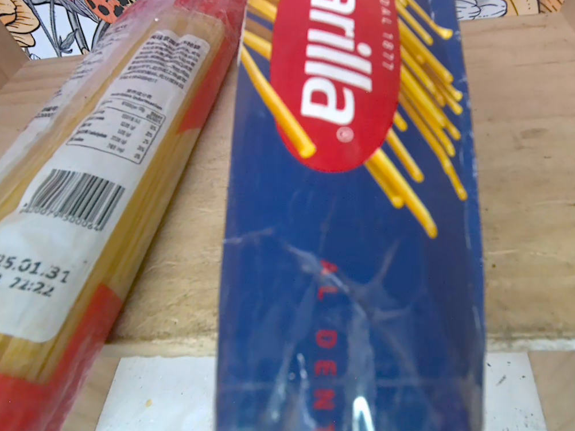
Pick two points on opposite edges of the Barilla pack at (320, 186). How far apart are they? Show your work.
Real span ≈ 5.1 cm
Edge pixels: (229, 185), (476, 189)
Apparent span = sqrt((476 - 229)^2 + (189 - 185)^2) = 247 px
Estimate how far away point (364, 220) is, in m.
0.071
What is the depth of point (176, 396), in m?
0.339
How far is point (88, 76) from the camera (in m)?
0.192
